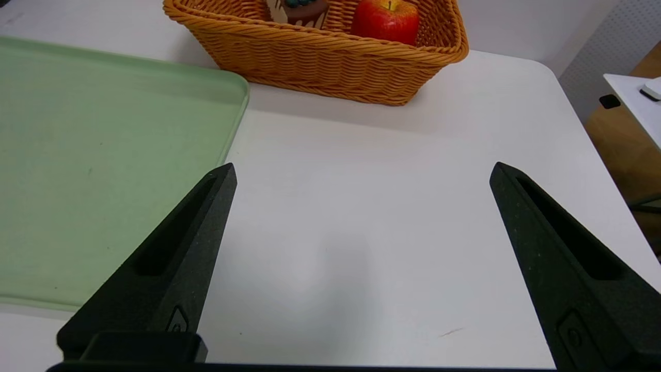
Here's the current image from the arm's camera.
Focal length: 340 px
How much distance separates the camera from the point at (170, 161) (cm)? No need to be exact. 30 centimetres.
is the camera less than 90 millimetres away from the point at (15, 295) No.
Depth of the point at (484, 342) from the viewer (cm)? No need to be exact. 23 centimetres.
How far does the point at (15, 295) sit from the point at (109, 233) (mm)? 62 millimetres.
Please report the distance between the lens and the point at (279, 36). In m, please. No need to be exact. 0.30 metres.
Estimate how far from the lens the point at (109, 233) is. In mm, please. 250 millimetres.
